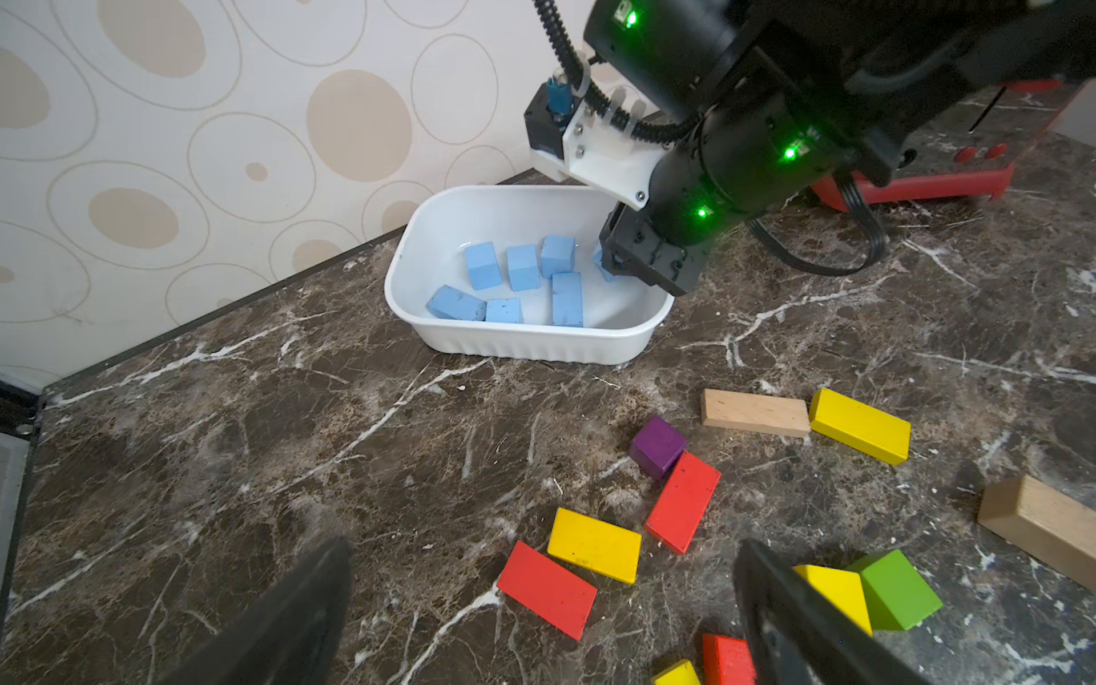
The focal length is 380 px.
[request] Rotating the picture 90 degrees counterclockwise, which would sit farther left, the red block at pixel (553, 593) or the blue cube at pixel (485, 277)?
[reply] the blue cube
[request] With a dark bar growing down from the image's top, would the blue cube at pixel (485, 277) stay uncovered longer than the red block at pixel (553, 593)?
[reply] no
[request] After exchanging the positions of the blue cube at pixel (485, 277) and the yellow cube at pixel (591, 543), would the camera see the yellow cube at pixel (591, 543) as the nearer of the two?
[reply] no
